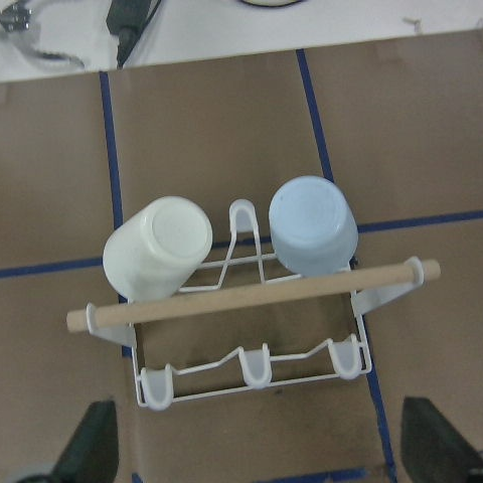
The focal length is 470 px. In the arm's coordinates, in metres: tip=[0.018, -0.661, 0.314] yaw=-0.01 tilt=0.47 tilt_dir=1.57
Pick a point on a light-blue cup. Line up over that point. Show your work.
Light-blue cup: pixel (313, 226)
Spot straight below the gripper: (240, 415)
Error right in the picture ≈ 0.056 m
Error up in the picture ≈ 0.130 m
Picture right, in the arm's axes = (cos(yaw), sin(yaw)) = (cos(-0.01), sin(-0.01)) = (1.000, -0.010)
Picture up, in the arm's axes = (-sin(yaw), cos(yaw)) = (0.010, 1.000)
Move = error right · picture right + error up · picture up = 0.056 · (1.000, -0.010) + 0.130 · (0.010, 1.000) = (0.057, 0.129) m
Target = tip + move = (0.018, -0.661) + (0.057, 0.129) = (0.075, -0.532) m
Length of the move = √(0.057² + 0.129²) = 0.141 m
Lined up before the move (within 0.02 m)? 0.141 ≥ 0.02, so no
